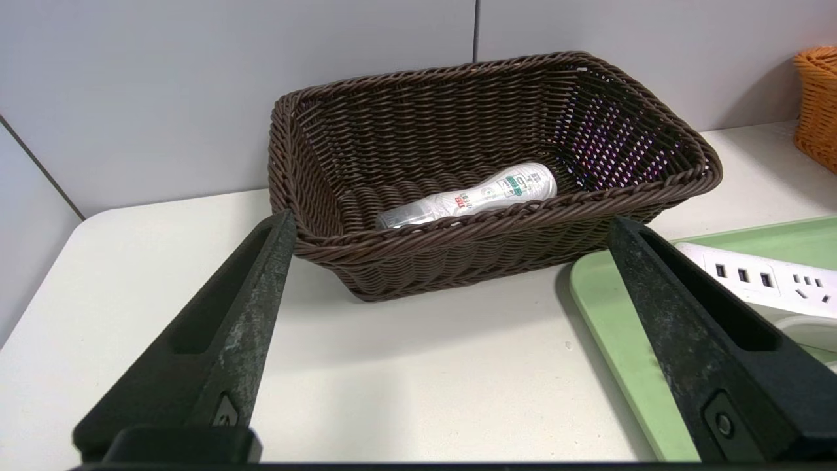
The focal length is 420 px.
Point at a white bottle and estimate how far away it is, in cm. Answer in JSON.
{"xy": [470, 196], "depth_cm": 33.5}
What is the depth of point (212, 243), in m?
0.39
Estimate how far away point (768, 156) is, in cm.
44.6
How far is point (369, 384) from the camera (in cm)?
28.3
